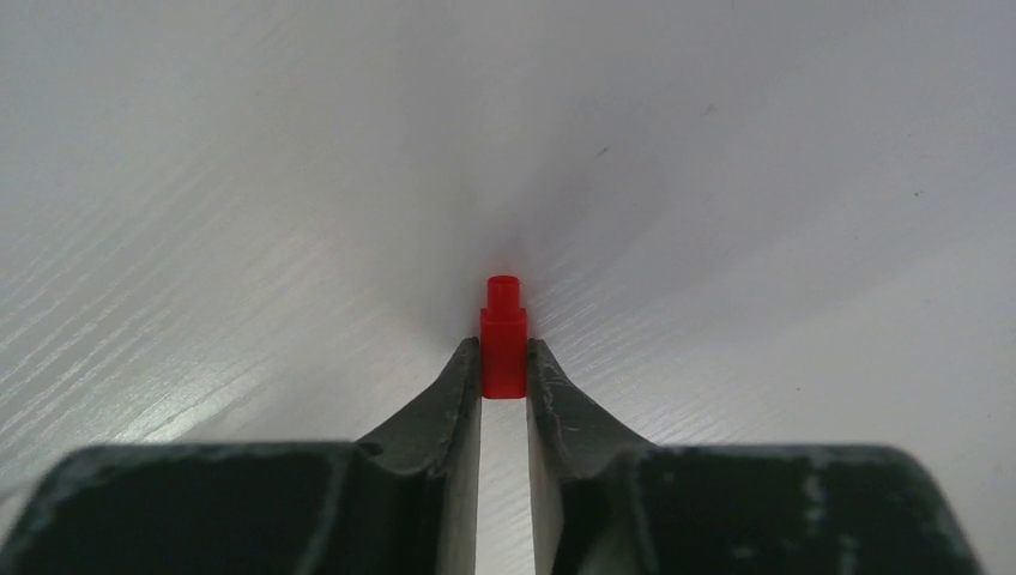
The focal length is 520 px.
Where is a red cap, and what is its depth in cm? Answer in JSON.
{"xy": [502, 316], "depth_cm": 13.9}
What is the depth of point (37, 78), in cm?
12.5
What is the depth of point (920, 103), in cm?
13.4
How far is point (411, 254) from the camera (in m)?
0.142
